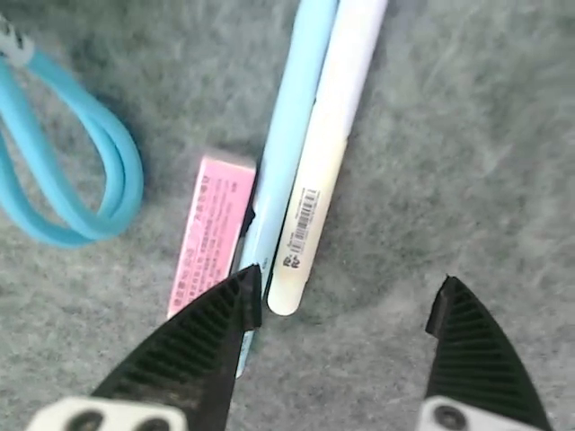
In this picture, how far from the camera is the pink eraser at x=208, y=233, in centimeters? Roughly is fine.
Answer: 12
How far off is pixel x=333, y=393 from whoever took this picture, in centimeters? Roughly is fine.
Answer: 16
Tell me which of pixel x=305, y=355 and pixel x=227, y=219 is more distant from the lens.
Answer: pixel x=305, y=355
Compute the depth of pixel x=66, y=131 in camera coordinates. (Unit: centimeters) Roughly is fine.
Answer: 12
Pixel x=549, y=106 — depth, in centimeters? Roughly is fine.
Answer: 13
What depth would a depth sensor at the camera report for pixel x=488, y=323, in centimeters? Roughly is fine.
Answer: 10
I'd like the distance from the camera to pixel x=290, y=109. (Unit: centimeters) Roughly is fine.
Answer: 12
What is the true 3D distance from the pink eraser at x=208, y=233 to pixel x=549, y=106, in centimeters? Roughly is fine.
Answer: 11
